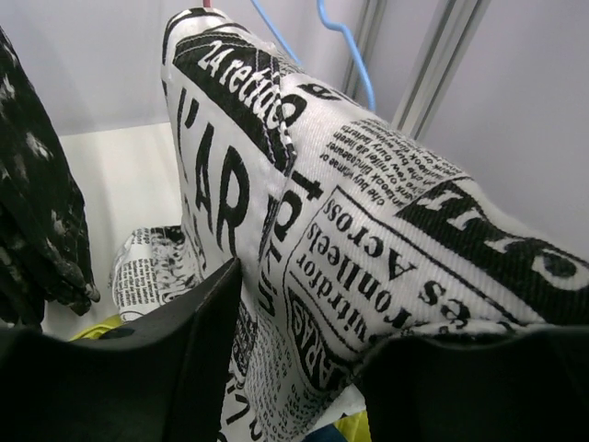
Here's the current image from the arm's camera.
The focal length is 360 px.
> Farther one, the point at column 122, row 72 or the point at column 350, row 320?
the point at column 122, row 72
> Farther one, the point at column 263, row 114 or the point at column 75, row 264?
the point at column 75, row 264
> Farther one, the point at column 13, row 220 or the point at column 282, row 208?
the point at column 13, row 220
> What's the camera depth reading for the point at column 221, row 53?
15.7cm
